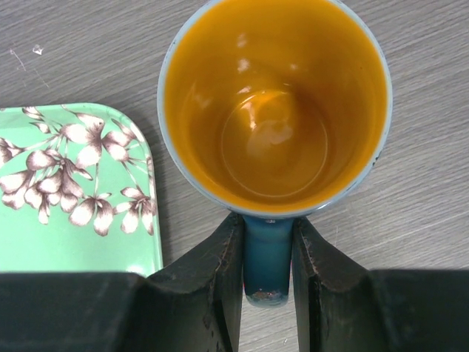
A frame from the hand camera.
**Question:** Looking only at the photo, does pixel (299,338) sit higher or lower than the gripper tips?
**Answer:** Lower.

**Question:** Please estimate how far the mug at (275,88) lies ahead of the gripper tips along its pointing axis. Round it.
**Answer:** About 5 cm.

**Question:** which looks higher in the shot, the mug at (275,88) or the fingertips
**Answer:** The mug at (275,88).

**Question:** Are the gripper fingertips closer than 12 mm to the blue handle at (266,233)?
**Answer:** no

